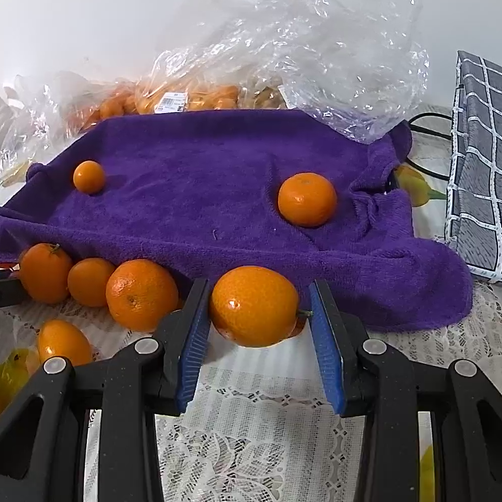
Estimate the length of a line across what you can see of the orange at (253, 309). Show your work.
Real size ≈ 3.0 cm
Endpoints: (250, 347), (257, 266)
Size in the image = √((257 - 250)² + (347 - 266)²) = 81 px
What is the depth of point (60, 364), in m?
0.061
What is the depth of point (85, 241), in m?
0.176
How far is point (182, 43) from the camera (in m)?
0.430
